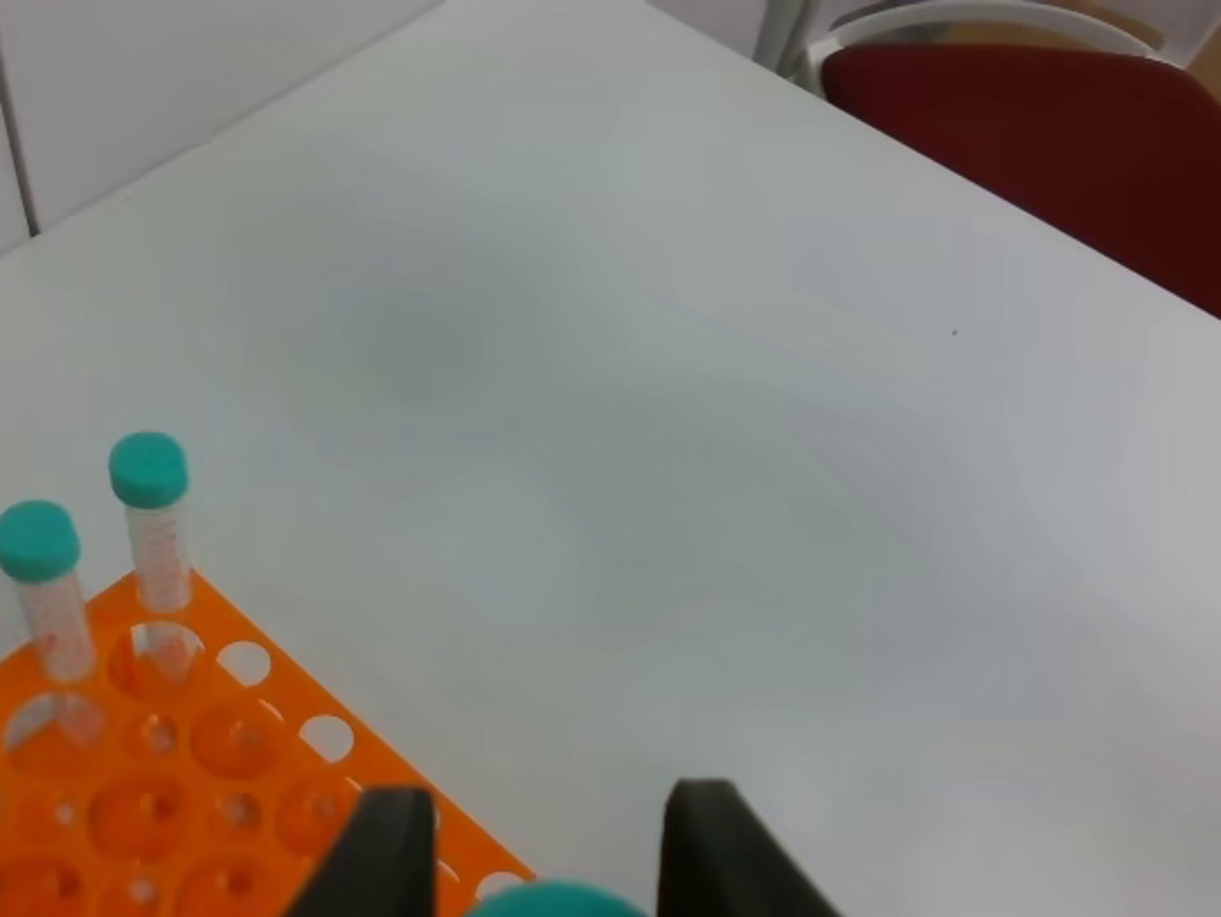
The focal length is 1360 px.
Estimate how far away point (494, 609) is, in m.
0.48
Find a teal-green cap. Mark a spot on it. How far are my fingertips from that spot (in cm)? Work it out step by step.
Where the fingertips would meet: pixel (550, 879), depth ≈ 12.4 cm
Teal-green cap: pixel (147, 472), depth ≈ 36.1 cm
Ahead = object depth − fingertip depth = 36.1 − 12.4 = 23.7 cm
Right of the fingertips ≈ -10.0 cm
Down from the fingertips ≈ -5.0 cm
Straight-line distance = √(ahead² + right² + down²) = √(23.7² + (-10.0)² + (-5.0)²) = 26.2 cm
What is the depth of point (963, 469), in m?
0.55
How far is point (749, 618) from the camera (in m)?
0.49
